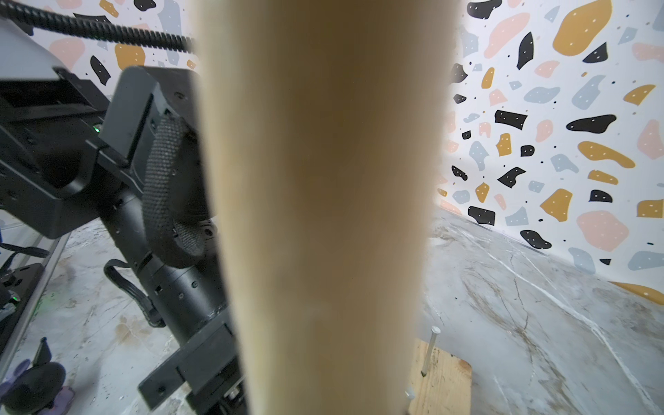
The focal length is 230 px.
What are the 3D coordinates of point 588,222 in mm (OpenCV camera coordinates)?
(439, 26, 390)

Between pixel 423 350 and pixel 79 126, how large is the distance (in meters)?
0.32

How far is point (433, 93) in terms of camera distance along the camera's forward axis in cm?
7.3

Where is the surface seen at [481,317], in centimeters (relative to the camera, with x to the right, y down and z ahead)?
(20.2, 13.5, 30.4)

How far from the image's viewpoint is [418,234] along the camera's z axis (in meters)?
0.08

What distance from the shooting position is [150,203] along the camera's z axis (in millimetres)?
110

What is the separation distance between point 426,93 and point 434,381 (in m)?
0.23

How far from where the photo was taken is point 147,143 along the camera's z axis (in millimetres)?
125

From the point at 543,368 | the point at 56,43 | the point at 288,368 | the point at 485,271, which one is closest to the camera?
the point at 288,368

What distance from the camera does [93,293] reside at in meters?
0.34

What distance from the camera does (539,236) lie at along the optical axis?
1.471 ft

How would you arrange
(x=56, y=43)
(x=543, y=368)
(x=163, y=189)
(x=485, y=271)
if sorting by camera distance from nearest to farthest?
(x=163, y=189) < (x=543, y=368) < (x=485, y=271) < (x=56, y=43)

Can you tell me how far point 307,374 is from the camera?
6.9cm

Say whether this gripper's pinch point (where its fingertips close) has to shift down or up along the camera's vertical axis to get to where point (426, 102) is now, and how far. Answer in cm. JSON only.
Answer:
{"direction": "up", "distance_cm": 8.0}

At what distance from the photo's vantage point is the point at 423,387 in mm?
200

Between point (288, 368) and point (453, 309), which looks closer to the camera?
point (288, 368)

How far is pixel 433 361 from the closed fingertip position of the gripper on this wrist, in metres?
0.18

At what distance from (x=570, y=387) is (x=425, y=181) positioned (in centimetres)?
32.1

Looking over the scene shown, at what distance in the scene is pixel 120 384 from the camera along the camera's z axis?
23.7 centimetres

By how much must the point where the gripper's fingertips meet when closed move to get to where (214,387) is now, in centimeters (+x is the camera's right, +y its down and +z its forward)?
(-5.7, 3.4, 2.1)

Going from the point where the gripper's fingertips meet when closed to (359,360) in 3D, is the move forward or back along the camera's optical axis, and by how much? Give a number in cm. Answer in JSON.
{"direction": "back", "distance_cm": 2.5}

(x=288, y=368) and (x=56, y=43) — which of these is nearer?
(x=288, y=368)

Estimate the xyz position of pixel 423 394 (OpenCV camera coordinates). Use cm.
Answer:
(8.1, 14.8, 19.6)

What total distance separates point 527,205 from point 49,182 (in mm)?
636

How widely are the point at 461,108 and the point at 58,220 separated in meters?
0.62

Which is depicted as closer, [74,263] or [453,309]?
[453,309]

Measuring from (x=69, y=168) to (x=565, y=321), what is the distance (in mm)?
513
